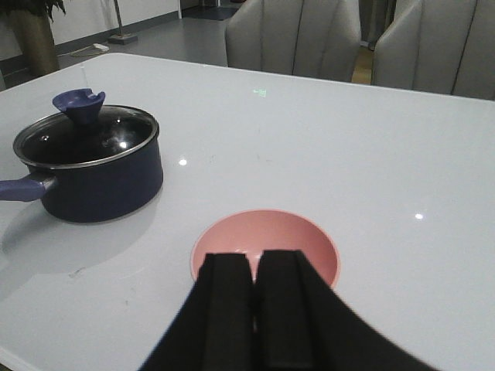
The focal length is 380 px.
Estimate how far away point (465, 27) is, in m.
1.129
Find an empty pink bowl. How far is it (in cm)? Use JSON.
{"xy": [267, 240], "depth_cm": 40.4}
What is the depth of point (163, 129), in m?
0.701
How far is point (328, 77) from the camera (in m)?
1.319
